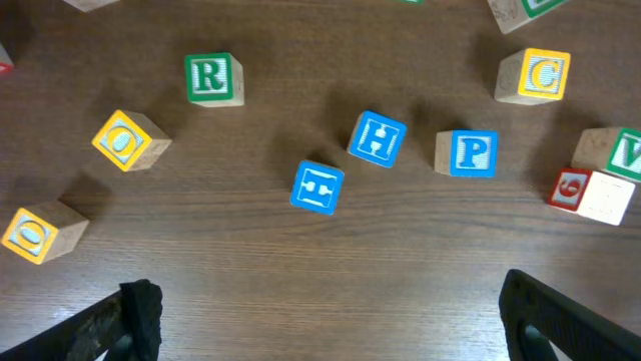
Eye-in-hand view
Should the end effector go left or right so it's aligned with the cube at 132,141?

left

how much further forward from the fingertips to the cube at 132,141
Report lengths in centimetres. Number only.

13.4

